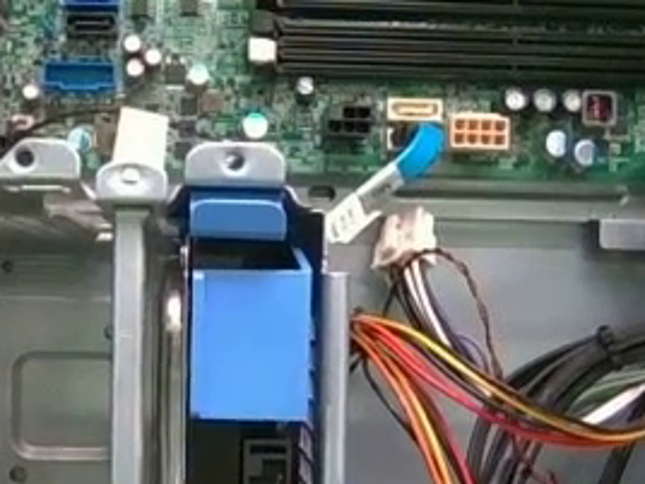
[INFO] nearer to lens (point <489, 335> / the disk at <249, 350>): The disk at <249, 350>.
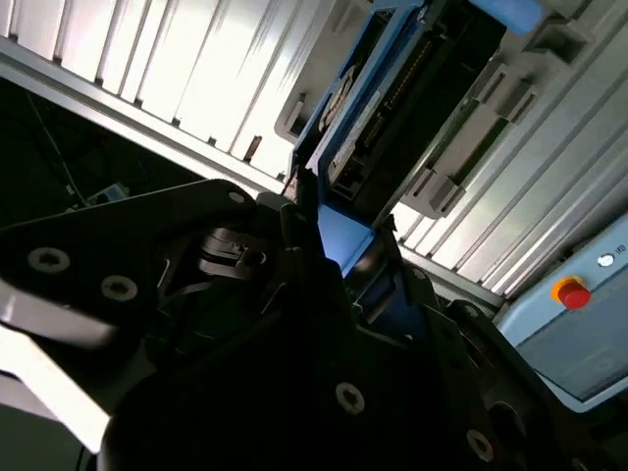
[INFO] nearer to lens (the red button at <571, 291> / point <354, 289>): Point <354, 289>.
